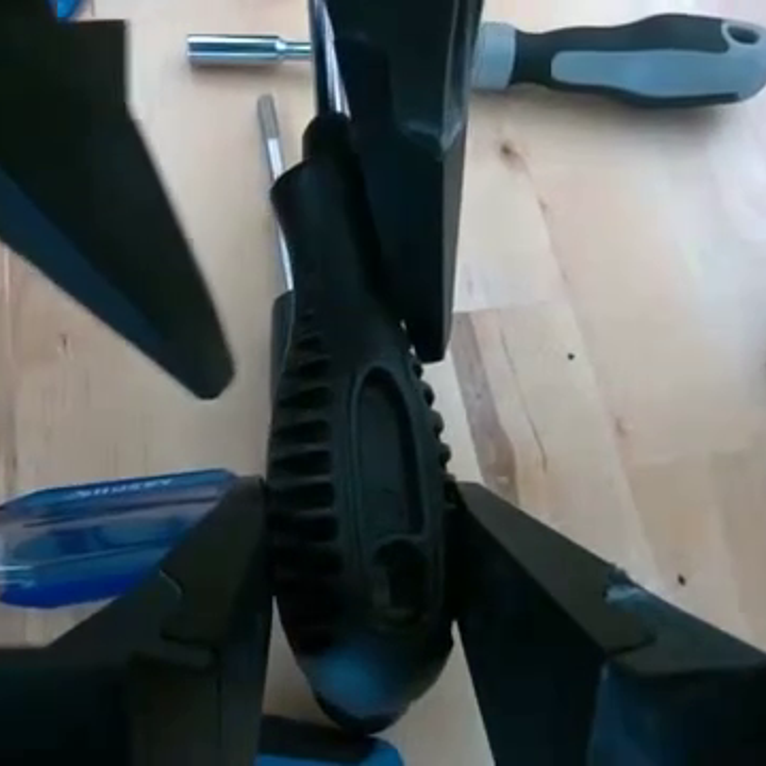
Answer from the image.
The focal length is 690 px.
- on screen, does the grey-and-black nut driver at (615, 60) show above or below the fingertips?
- above
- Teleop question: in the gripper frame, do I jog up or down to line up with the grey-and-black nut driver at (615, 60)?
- up
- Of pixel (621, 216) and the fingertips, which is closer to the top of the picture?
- pixel (621, 216)
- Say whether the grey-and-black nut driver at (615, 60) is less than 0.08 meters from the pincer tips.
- nope
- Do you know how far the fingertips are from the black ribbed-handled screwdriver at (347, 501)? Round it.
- approx. 1 inch
